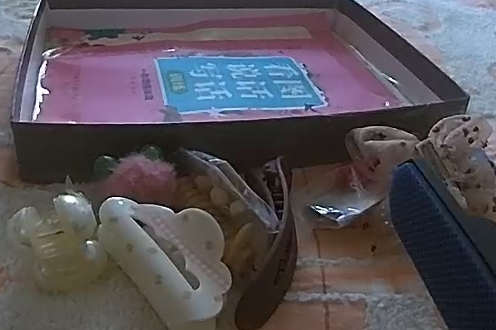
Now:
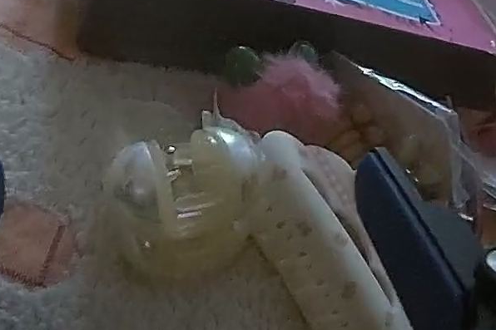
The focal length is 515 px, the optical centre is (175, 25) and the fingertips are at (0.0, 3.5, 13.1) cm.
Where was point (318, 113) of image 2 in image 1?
[149, 184]
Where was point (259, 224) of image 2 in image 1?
[114, 251]
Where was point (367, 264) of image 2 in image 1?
[175, 265]
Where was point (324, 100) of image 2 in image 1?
[153, 176]
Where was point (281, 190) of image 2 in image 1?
[115, 228]
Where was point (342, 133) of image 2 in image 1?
[187, 197]
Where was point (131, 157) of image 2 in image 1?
[17, 216]
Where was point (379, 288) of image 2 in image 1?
[183, 278]
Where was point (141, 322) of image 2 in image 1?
[44, 312]
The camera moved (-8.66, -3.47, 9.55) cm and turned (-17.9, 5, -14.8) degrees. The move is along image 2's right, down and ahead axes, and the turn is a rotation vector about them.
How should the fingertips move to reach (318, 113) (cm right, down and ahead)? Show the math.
In image 1: (149, 184)
Lens distortion: small
With the camera's turn undone = (149, 184) rotated by (17.9, -5, 14.8) degrees = (88, 4)
Disparity in x = 88 - 318 = -230 px
Pixels from centre = 88 - 175 = -87 px
Depth = (focal length * move right - pixels from centre * move ahead) / disparity = (515 * (-8.66) - (-87) * 9.55) / (-230) = (-4459.9 - (-830.85)) / (-230) = -3629.05 / (-230) = 15.8 cm
Right of the camera ≈ 4.5 cm
Down from the camera ≈ 2.8 cm
From the fingertips = (right, down, depth) - fingertips = (4.5, 2.8, 15.8) - (0.0, 3.5, 13.1) = (4.5, -0.7, 2.7) cm
Is that point where the fingertips would close? no
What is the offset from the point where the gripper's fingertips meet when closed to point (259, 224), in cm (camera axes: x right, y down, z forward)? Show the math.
In image 1: (114, 251)
Lens distortion: too large to triangulate
Depth ≈ 13.4 cm
Right of the camera ≈ 2.3 cm
Down from the camera ≈ 5.5 cm
From the fingertips = (right, down, depth) - fingertips = (2.3, 5.5, 13.4) - (0.0, 3.5, 13.1) = (2.3, 2.0, 0.3) cm
Is that point where the fingertips would close? no
